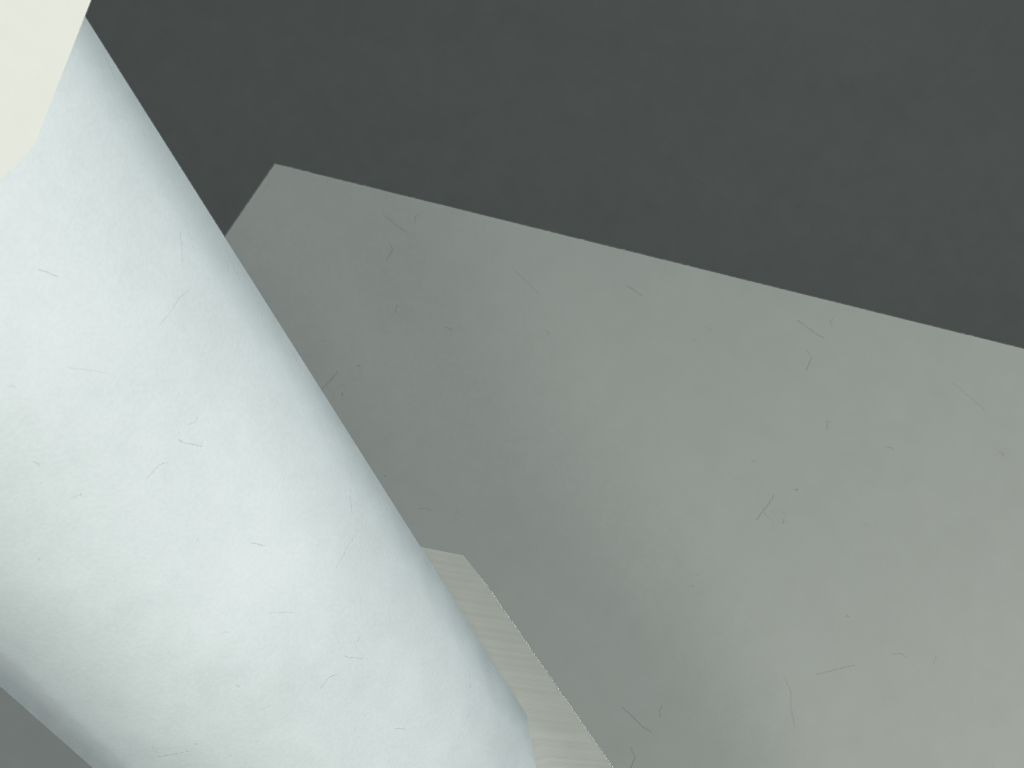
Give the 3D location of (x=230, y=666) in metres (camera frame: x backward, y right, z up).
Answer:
(-0.356, -0.051, -0.051)

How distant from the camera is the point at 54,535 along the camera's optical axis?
0.309 metres

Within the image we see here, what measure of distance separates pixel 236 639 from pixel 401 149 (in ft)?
4.770

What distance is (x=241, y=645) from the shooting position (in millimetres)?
352

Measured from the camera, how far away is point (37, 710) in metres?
0.373

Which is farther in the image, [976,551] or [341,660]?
[976,551]

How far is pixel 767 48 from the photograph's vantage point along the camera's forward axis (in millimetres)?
1805

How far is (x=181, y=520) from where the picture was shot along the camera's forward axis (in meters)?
0.323

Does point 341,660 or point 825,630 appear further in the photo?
point 825,630

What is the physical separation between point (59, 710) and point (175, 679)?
27 millimetres

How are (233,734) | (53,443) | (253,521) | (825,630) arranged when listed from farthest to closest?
(825,630) → (233,734) → (253,521) → (53,443)

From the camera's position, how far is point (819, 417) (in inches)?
30.46

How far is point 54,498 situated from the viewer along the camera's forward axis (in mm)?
303

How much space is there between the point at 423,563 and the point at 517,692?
9.5 centimetres

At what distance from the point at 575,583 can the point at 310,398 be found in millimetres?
388

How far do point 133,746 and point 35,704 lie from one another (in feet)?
0.065

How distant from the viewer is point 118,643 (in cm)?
33.6

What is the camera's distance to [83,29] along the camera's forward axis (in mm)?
289

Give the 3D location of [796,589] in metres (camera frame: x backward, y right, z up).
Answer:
(-0.726, 0.105, -0.076)

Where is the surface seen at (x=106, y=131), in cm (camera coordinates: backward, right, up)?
(-28.5, -5.9, 3.6)

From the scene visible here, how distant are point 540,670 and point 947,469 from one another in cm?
28.0

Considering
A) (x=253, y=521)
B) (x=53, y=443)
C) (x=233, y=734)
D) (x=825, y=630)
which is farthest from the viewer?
(x=825, y=630)
